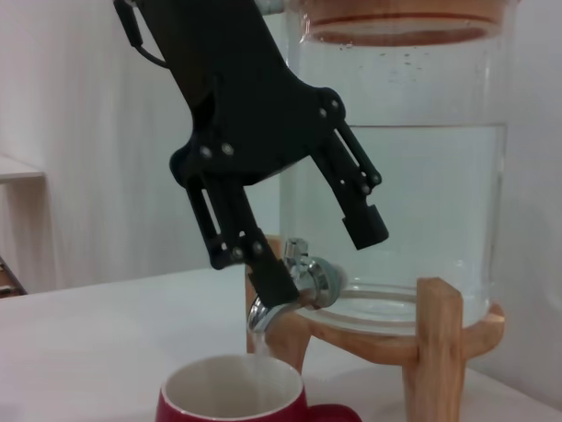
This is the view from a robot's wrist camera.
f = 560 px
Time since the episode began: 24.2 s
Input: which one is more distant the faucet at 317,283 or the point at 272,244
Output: point at 272,244
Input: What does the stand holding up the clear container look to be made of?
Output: Wood
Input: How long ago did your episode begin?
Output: 24.2 seconds ago
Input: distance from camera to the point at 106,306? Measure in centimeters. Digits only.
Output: 73.9
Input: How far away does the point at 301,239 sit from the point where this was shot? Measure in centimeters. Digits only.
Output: 36.2
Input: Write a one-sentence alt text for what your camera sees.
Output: A black robotic gripper reaches toward the metal tap of a clear drink dispenser above a red mug with a white interior.
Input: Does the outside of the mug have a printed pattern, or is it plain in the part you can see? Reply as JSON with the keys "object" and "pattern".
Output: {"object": "mug", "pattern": "plain"}
